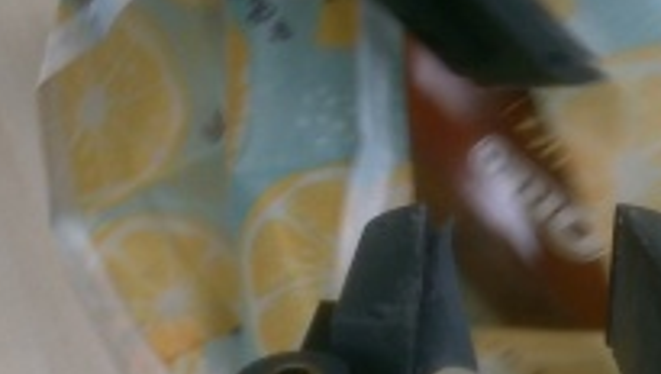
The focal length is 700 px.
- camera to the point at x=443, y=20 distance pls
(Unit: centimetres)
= 12.9
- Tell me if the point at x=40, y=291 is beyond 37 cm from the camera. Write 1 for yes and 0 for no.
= 0
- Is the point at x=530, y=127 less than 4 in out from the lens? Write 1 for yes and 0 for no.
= 0
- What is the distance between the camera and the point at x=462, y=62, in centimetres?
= 13.5
